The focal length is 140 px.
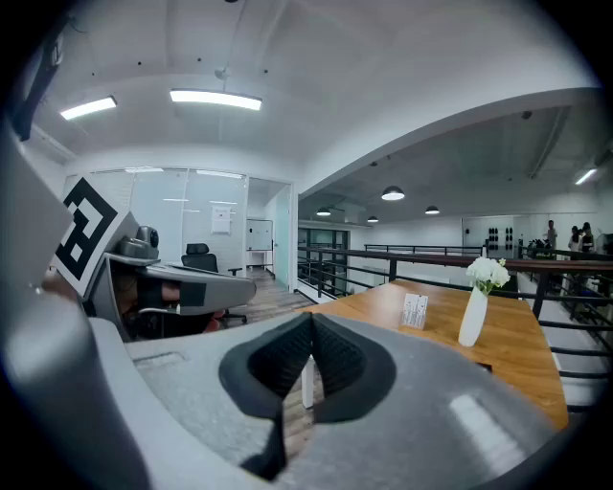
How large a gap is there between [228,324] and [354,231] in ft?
21.676

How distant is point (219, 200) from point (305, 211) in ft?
11.355

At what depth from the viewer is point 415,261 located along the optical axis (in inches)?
45.07

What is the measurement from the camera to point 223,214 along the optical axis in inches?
94.08

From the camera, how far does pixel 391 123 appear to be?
1.219 metres

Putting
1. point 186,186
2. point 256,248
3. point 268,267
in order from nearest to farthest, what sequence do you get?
point 186,186 < point 256,248 < point 268,267

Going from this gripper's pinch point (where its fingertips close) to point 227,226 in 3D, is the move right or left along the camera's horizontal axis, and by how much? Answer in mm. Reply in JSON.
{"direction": "left", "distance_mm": 1489}

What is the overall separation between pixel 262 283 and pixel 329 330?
3819 millimetres

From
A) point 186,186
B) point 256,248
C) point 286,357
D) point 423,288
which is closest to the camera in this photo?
point 286,357

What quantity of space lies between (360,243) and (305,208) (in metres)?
3.646

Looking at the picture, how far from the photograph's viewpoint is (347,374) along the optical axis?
61 mm

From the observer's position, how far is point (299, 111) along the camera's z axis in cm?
198.3

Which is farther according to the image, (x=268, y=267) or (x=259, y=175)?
(x=268, y=267)

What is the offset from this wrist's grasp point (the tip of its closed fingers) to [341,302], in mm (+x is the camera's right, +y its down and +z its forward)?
(183, 289, 654)

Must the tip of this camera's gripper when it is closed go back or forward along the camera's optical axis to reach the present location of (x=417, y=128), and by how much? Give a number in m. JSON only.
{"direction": "forward", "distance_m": 0.883}

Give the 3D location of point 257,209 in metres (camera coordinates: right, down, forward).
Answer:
(-1.484, -0.920, 3.904)

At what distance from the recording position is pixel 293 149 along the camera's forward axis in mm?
3027

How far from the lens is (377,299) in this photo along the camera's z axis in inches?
31.00

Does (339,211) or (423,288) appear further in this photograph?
(339,211)

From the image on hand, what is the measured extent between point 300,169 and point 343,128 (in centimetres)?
142.5

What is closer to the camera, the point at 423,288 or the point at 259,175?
the point at 423,288

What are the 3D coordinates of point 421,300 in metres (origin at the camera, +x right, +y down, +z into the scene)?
(0.451, 0.236, 0.475)

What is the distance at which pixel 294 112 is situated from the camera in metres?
2.005

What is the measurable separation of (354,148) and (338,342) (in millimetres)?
2208

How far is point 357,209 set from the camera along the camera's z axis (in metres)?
6.082

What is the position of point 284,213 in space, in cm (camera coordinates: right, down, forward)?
(-56.6, -63.5, 324.6)

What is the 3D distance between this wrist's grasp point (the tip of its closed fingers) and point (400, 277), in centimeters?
150.7
